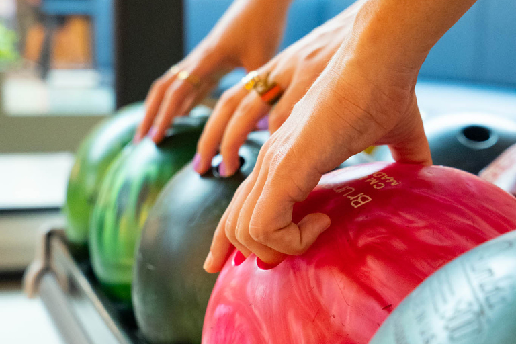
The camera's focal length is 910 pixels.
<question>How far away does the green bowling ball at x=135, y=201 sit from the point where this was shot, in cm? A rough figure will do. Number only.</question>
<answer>92</answer>
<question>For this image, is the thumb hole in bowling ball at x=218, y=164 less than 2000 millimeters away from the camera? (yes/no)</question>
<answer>yes</answer>
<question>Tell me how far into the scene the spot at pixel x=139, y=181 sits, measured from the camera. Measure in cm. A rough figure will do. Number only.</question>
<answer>92</answer>
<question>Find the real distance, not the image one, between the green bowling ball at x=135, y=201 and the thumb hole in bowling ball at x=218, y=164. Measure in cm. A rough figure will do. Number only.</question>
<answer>13</answer>
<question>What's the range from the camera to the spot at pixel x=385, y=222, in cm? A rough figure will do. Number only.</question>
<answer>60</answer>
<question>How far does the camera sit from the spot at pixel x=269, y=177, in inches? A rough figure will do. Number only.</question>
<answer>23</answer>
